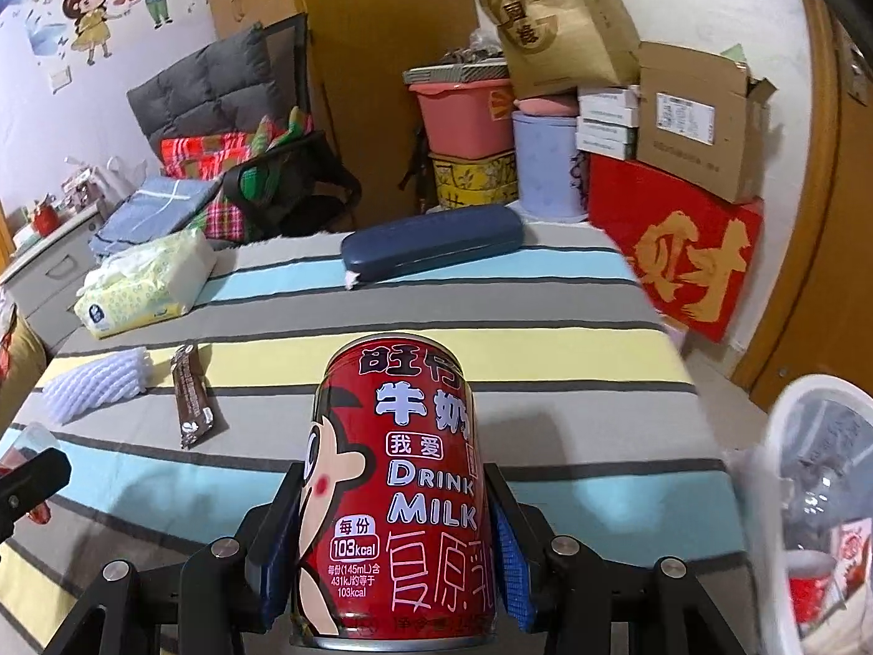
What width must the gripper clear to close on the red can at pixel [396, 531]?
Best guess: 4.4 centimeters.
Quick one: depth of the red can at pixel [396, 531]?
That's 7.1 centimeters.
